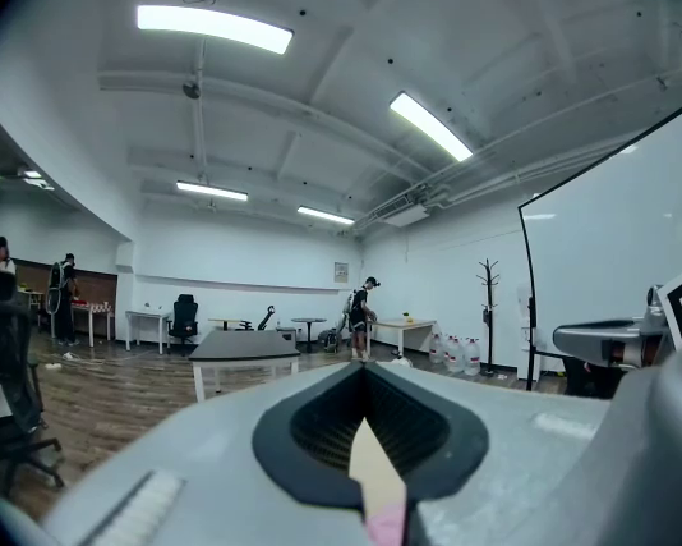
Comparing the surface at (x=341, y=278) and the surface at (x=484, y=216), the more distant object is the surface at (x=341, y=278).
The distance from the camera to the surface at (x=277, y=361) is one hundred thirty-five centimetres.
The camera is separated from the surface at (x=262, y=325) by three hundred ninety-one centimetres.
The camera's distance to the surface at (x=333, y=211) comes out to four hundred ten centimetres.
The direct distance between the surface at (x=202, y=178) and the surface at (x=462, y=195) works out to four hundred thirty-two centimetres.
